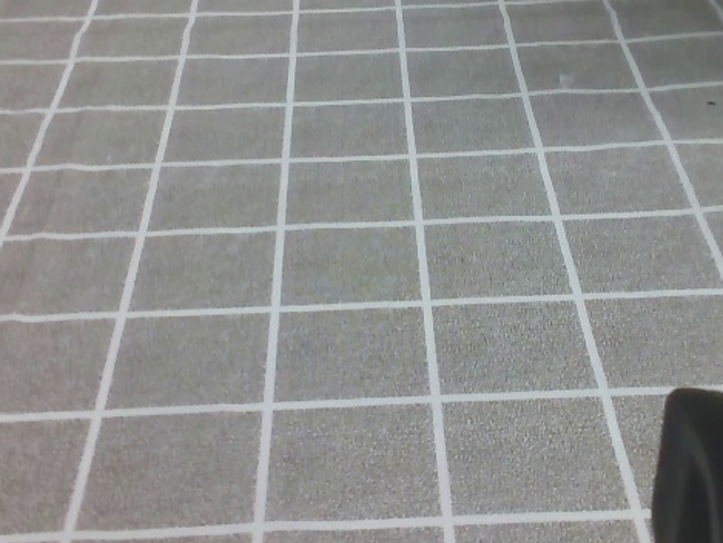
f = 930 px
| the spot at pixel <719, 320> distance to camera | 28 cm |
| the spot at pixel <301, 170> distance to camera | 35 cm |
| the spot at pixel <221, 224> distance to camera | 33 cm |
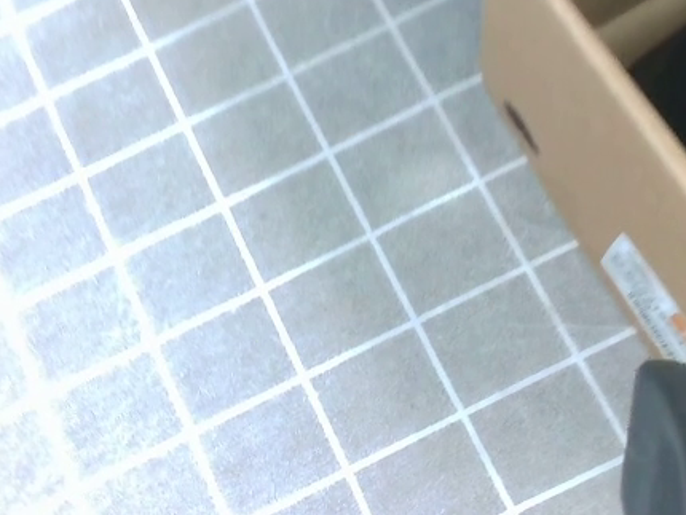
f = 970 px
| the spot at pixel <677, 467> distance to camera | 9 cm |
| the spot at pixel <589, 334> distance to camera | 37 cm |
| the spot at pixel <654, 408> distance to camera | 10 cm |
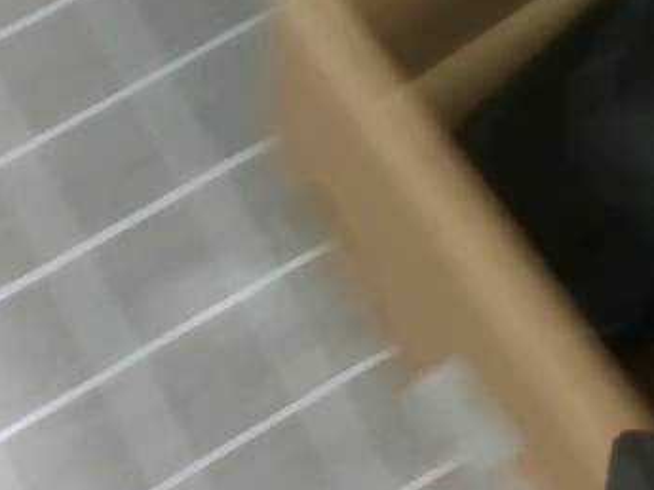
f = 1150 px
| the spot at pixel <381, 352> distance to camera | 36 cm |
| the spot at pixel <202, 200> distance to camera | 37 cm |
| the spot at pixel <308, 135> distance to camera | 30 cm |
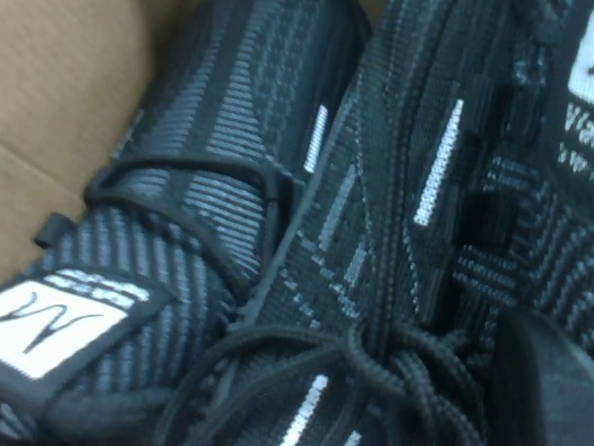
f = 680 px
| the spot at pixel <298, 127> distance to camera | 20 cm |
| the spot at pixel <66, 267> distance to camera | 16 cm |
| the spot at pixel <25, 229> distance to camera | 21 cm |
